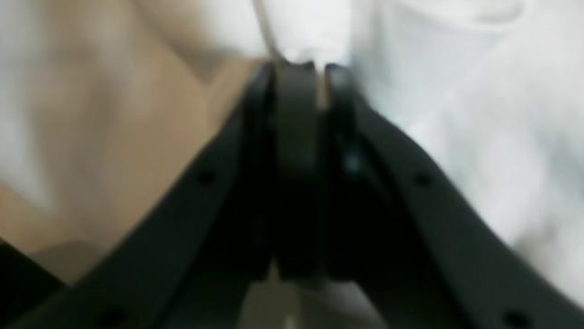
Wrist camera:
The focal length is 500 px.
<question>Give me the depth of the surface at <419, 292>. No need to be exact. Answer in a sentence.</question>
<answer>Seen from the camera, the surface at <419, 292> lies at a depth of 7 centimetres.</answer>
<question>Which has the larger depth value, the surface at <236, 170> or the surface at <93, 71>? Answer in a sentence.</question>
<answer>Between the surface at <236, 170> and the surface at <93, 71>, the greater distance from the camera belongs to the surface at <93, 71>.</answer>
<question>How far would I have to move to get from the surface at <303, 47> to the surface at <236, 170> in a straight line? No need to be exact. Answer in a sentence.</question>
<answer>The distance from the surface at <303, 47> to the surface at <236, 170> is 4 centimetres.</answer>
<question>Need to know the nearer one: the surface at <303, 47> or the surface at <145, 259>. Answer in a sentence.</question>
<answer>Between the surface at <303, 47> and the surface at <145, 259>, the one closer to the camera is the surface at <145, 259>.</answer>
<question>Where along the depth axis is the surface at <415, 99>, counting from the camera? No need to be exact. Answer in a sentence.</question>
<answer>From where the picture was taken, the surface at <415, 99> is about 11 centimetres away.</answer>
